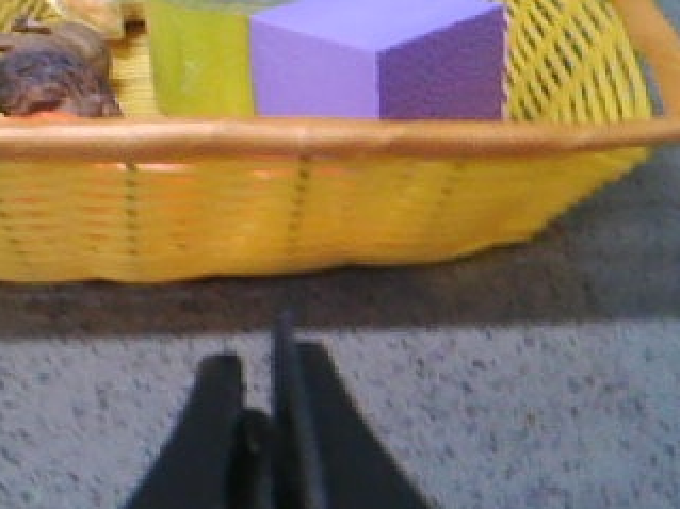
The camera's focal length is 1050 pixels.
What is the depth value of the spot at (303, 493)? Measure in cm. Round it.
9 cm
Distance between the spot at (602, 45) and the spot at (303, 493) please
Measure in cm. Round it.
28 cm
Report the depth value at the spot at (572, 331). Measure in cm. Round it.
31 cm
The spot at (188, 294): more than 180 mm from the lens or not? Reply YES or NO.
YES
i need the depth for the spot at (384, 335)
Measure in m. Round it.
0.30 m
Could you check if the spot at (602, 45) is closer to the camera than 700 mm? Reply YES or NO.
YES
